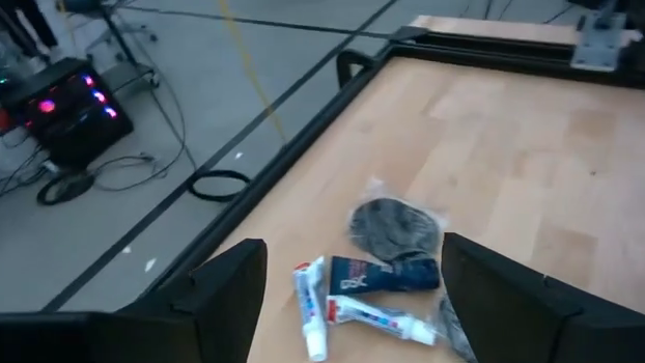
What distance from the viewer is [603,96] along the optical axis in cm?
45.3

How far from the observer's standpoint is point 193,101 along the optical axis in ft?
7.65

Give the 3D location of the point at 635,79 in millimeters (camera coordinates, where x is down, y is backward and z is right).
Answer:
(-136, -446, 417)

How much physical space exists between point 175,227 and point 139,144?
82.1 centimetres

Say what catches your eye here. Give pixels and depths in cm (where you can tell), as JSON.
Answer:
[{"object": "round mesh puff", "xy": [390, 224]}, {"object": "dark blue tube", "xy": [387, 275], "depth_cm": 29.7}]

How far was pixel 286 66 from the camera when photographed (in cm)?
246.6

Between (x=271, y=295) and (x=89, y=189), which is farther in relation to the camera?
(x=89, y=189)

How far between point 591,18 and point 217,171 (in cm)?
151.4

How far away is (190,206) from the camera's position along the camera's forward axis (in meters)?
1.62

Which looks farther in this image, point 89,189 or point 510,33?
point 89,189

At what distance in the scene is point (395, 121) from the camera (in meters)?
0.49

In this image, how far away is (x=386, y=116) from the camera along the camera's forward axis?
50.2 cm

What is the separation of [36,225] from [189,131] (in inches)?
36.38

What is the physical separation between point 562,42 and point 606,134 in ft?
0.70

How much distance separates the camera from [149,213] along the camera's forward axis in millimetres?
1635

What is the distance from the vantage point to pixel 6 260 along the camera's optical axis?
1593 mm

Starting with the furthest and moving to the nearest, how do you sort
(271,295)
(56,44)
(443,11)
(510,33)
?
(443,11) > (56,44) > (510,33) > (271,295)

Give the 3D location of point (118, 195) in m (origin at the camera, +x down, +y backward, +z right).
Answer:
(0.075, -1.773, -1.085)
